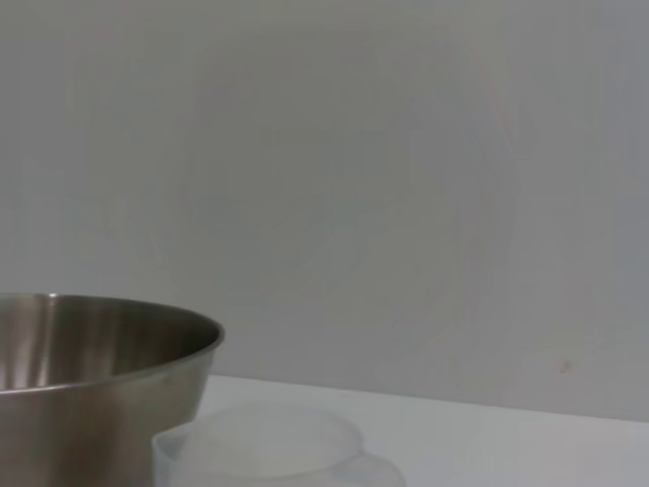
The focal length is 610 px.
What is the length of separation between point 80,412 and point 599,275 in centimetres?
38.7

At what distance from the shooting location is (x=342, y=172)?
507mm

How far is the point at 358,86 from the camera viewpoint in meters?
0.490

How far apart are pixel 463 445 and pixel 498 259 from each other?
0.480 feet

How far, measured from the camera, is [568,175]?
0.466 m

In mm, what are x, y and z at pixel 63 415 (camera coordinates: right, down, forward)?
(-102, 65, 237)

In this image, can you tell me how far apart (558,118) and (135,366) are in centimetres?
34.4

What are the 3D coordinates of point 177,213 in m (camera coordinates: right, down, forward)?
(-0.136, -0.028, 0.545)

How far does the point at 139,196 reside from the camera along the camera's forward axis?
0.551 m

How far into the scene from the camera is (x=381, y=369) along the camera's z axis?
20.85 inches

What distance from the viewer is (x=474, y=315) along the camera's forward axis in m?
0.504

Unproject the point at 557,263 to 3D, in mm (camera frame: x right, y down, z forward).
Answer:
(176, 14, 482)

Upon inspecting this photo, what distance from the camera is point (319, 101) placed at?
499mm

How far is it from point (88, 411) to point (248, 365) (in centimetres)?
31.9

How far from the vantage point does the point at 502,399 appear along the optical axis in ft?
1.679

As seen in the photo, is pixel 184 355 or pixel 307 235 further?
pixel 307 235

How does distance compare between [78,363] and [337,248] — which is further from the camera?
[337,248]

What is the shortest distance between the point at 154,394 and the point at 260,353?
0.966 feet

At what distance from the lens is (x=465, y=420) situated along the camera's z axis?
48.8 centimetres

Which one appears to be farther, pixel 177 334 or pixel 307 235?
pixel 307 235

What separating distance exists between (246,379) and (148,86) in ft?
0.892
